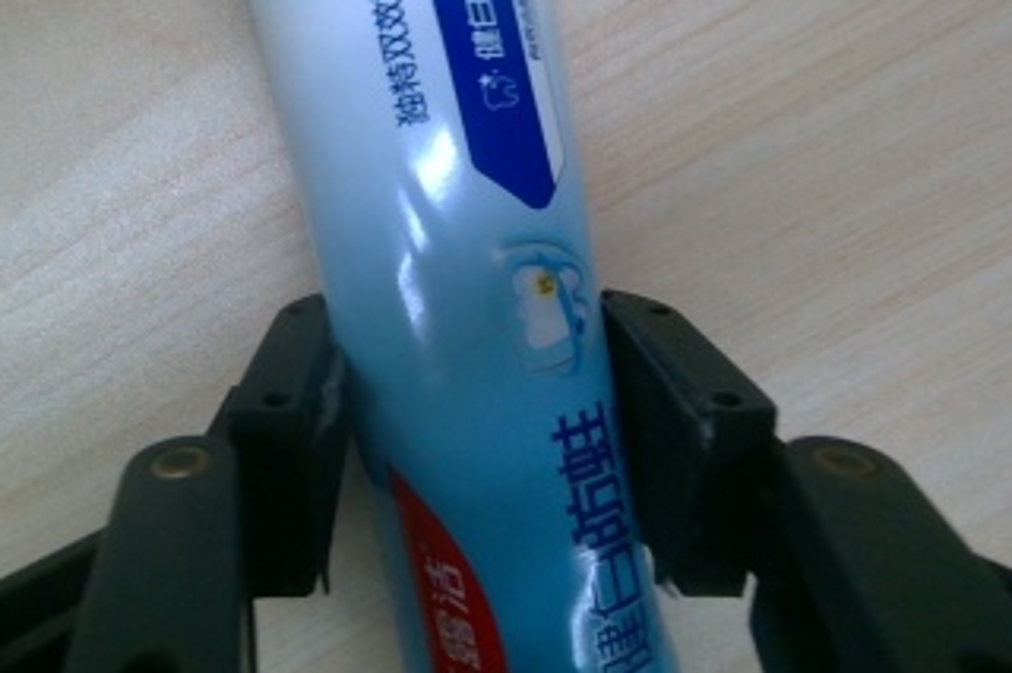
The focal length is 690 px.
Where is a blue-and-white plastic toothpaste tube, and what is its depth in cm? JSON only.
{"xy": [400, 7], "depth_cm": 7.4}
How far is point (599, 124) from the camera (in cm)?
11.3
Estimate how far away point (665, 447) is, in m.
0.074
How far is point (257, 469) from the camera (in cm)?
7.0
